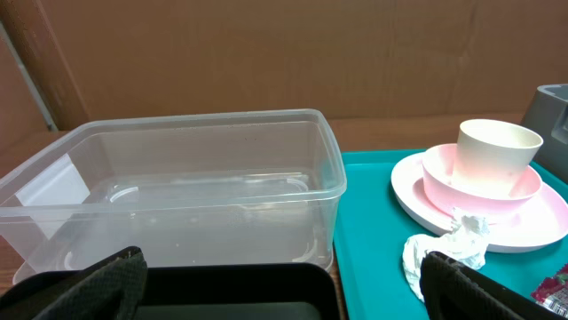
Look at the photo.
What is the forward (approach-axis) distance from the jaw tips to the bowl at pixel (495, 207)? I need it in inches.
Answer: 6.9 inches
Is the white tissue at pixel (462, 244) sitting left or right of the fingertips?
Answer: right
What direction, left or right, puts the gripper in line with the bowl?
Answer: right
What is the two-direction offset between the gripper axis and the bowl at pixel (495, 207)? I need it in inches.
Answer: 8.6 inches to the right, 4.0 inches down
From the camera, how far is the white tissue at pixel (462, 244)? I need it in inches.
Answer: 10.4 inches
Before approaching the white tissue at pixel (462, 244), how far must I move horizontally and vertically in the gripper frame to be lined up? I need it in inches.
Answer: 6.5 inches to the right, 4.5 inches down
